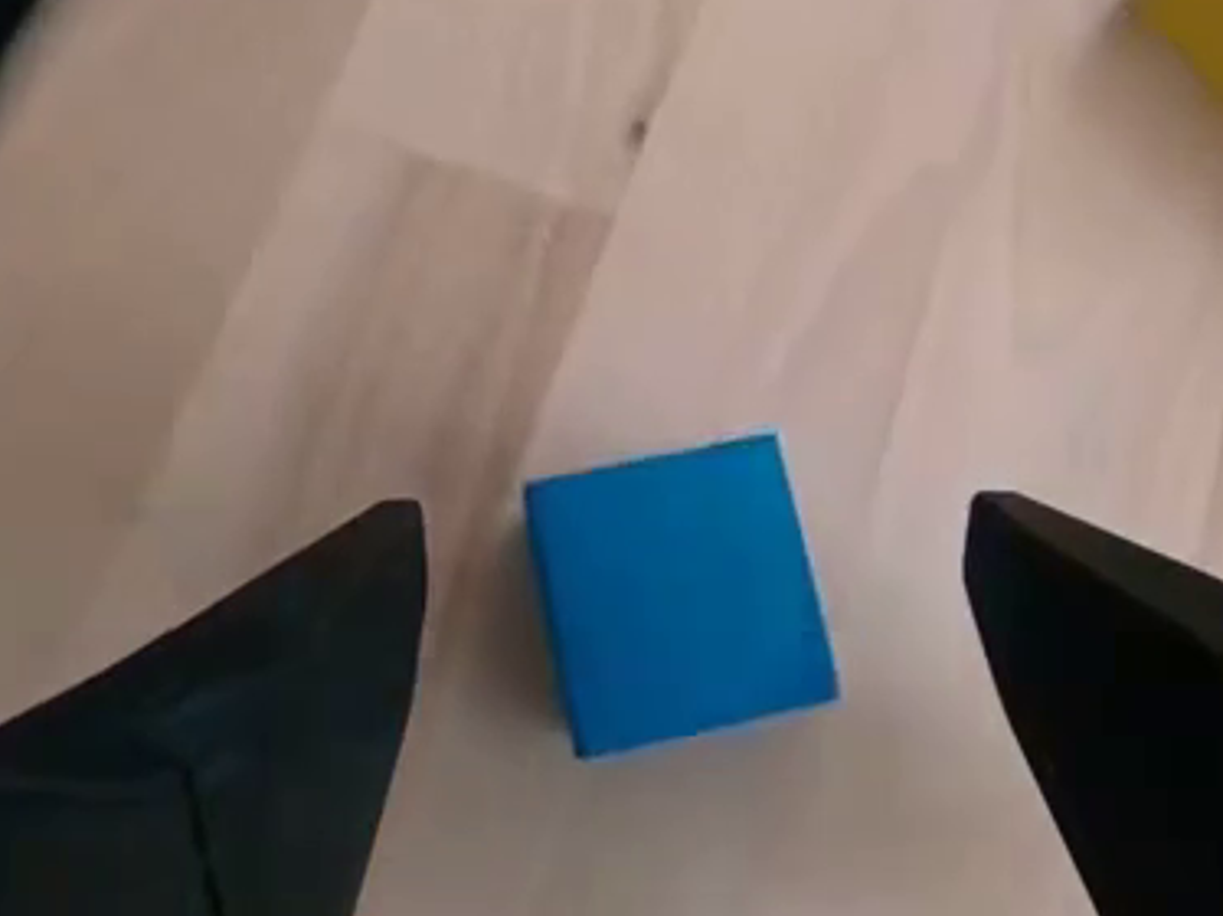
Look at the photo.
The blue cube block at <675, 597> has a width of 2.9 cm.
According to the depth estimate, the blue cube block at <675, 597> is 11.1 cm from the camera.
